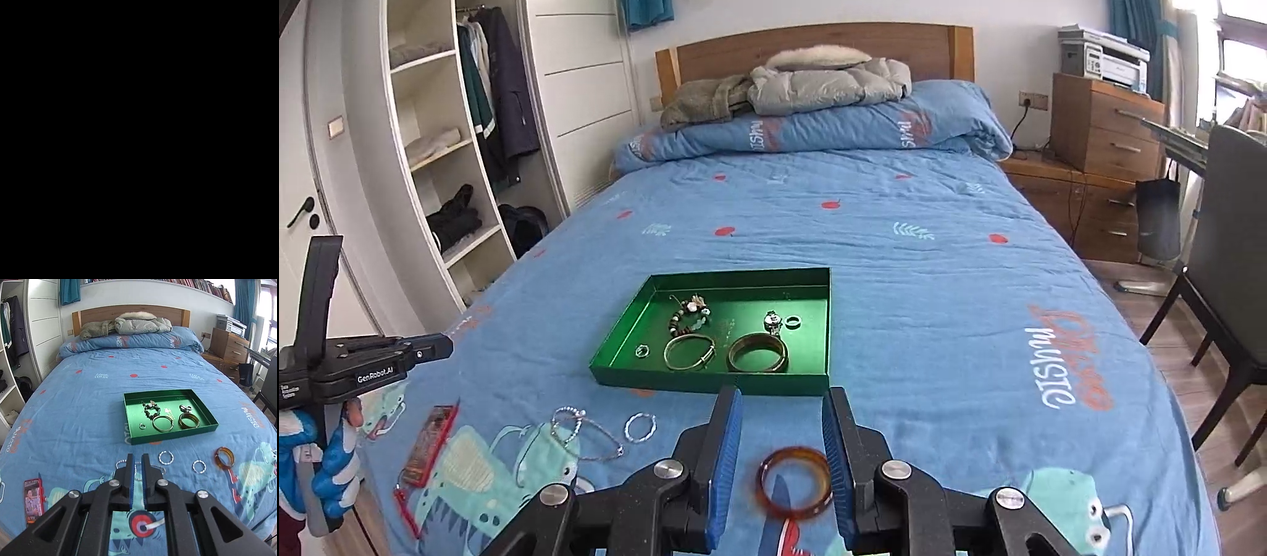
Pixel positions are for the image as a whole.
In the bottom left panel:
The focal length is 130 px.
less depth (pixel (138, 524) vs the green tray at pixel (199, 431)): pixel (138, 524)
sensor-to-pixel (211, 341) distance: 157.9 cm
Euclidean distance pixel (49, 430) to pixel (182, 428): 46.9 cm
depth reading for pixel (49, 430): 40.0 cm
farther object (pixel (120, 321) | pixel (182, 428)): pixel (120, 321)
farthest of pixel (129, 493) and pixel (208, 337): pixel (208, 337)
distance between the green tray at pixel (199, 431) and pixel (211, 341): 197.5 cm
